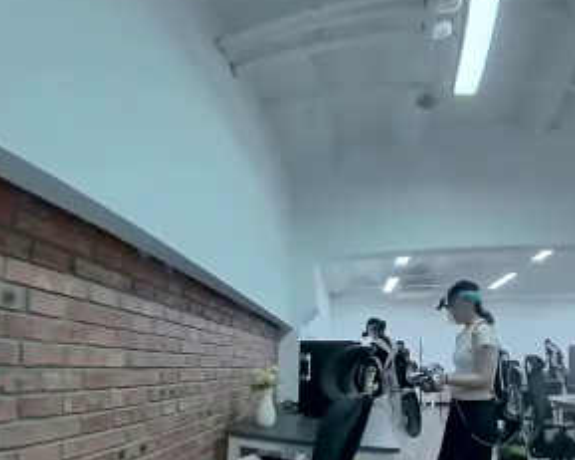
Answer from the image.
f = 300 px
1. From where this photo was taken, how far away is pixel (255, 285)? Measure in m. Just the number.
1.638
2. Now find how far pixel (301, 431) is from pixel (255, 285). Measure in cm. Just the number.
80.2
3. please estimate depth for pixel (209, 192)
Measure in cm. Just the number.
118.8
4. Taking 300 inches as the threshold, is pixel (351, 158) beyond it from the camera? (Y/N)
N
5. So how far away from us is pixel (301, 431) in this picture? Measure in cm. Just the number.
125.4
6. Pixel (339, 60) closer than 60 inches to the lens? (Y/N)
N
